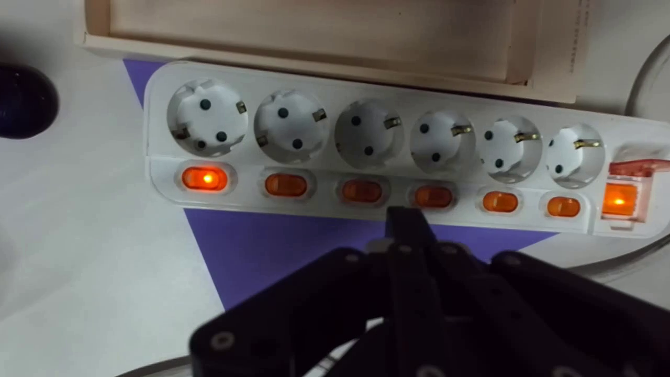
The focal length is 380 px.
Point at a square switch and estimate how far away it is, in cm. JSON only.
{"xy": [620, 199], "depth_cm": 24.1}
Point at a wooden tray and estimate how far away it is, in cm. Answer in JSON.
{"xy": [325, 66], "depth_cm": 21.1}
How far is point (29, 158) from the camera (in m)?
0.219
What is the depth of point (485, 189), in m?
0.224
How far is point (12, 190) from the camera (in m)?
0.220
